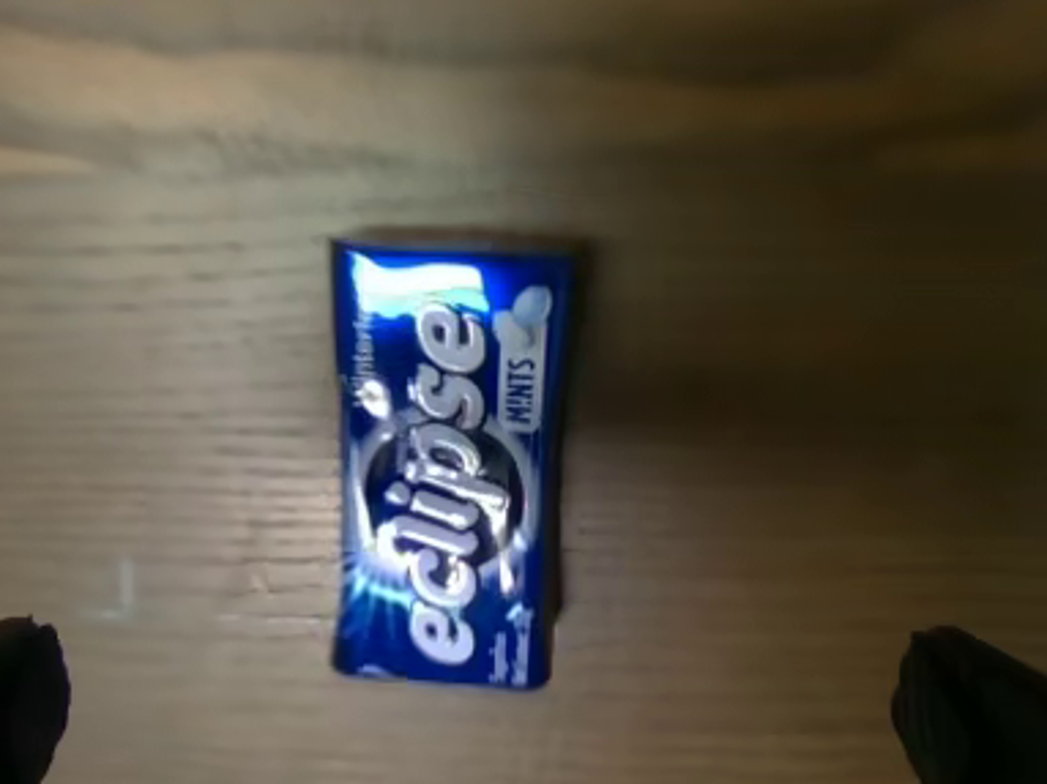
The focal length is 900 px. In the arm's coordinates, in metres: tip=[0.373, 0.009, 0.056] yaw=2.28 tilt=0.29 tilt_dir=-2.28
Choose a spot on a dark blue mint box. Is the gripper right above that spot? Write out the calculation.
Dark blue mint box: pixel (449, 315)
Where the gripper would land: (509, 480)
Offset right in the picture ≈ -0.010 m
Offset up in the picture ≈ 0.027 m
Picture right, in the arm's axes = (cos(yaw), sin(yaw)) = (cos(2.28), sin(2.28)) = (-0.651, 0.759)
Picture up, in the arm's axes = (-sin(yaw), cos(yaw)) = (-0.759, -0.651)
Move = offset right * picture right + offset up * picture up = -0.010 * (-0.651, 0.759) + 0.027 * (-0.759, -0.651) = (-0.014, -0.025) m
Target = tip + move = (0.373, 0.009) + (-0.014, -0.025) = (0.359, -0.016) m
Length of the move = sqrt((-0.014)^2 + (-0.025)^2) = 0.029 m
Lined up (within 0.02 m)? 0.029 >= 0.02, so no
